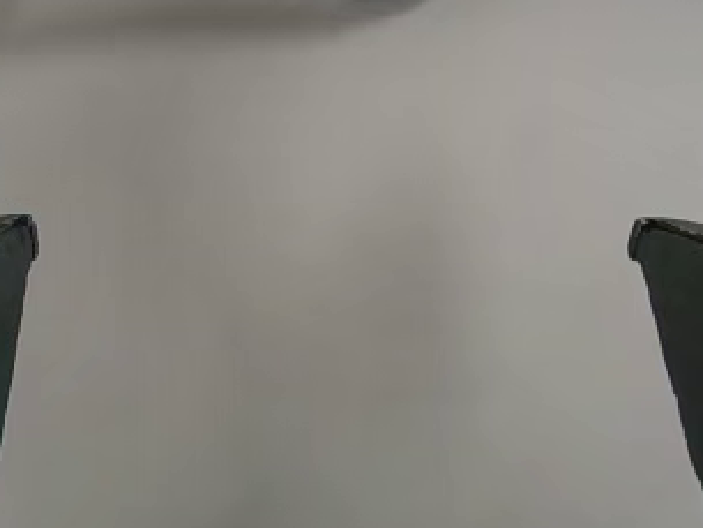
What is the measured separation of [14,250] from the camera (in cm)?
9.6

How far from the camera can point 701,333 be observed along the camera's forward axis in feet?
0.312

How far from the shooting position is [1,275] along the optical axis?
90 mm

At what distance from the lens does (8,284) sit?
9.2cm

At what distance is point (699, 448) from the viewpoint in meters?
0.096
